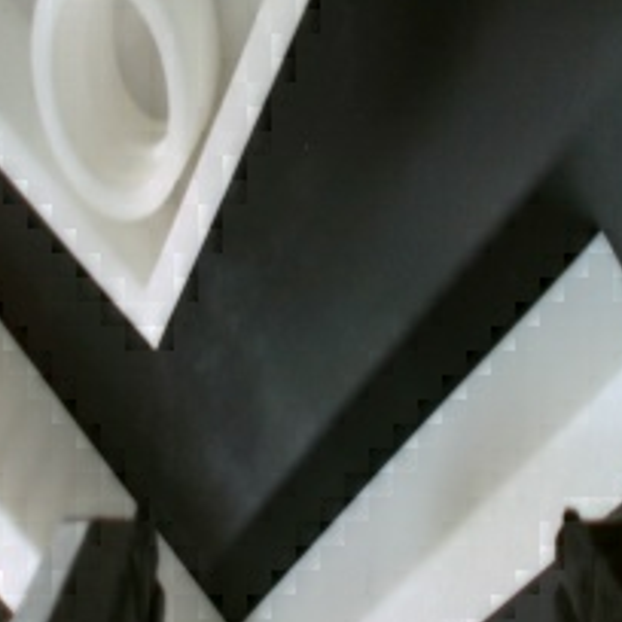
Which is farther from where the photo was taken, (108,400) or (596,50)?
(108,400)

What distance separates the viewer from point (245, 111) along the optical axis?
99mm

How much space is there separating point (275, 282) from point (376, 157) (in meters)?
0.037

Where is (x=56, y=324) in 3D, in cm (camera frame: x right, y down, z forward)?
(-8.1, 0.2, 15.7)

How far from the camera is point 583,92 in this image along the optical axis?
12.1 centimetres

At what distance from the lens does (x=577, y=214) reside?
13.0 centimetres

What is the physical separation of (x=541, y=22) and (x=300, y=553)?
12.3 cm

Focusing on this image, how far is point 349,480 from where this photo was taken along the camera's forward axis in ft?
0.538

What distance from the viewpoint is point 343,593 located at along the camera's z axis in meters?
0.148

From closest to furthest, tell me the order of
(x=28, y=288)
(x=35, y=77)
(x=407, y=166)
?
(x=35, y=77)
(x=407, y=166)
(x=28, y=288)

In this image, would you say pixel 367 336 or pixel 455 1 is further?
pixel 367 336

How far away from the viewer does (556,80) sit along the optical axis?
12.0 cm

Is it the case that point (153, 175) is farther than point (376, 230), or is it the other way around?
point (376, 230)

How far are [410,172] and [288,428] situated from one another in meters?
0.063

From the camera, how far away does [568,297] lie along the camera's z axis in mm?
131

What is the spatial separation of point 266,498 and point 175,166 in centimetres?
8.6

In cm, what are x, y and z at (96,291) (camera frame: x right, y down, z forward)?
(-6.7, -0.3, 15.2)

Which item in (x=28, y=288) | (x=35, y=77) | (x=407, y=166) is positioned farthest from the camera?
(x=28, y=288)

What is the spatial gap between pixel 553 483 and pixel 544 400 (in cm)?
1.2

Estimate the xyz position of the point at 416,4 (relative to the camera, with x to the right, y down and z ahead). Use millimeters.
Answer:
(26, -43, 118)

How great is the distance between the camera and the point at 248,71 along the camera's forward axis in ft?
0.318

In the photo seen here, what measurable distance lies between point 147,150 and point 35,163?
0.93 inches

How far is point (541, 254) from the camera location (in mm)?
134
